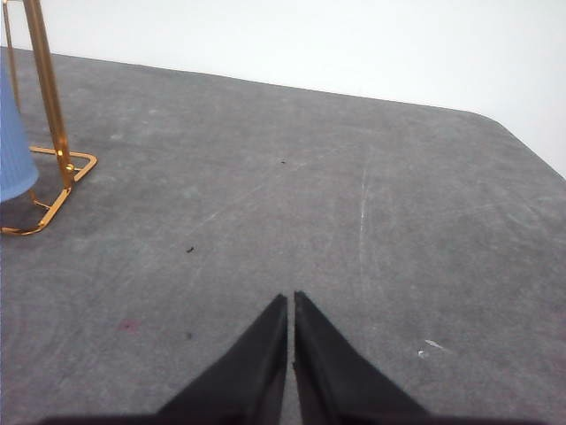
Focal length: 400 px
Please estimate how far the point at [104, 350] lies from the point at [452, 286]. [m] 0.249 meters
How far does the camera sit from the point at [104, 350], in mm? 227 millimeters
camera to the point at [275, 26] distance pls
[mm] 629 millimeters
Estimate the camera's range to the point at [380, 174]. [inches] 18.2 inches
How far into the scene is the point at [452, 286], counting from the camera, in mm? 316 millimeters
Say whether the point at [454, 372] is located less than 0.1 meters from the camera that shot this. no
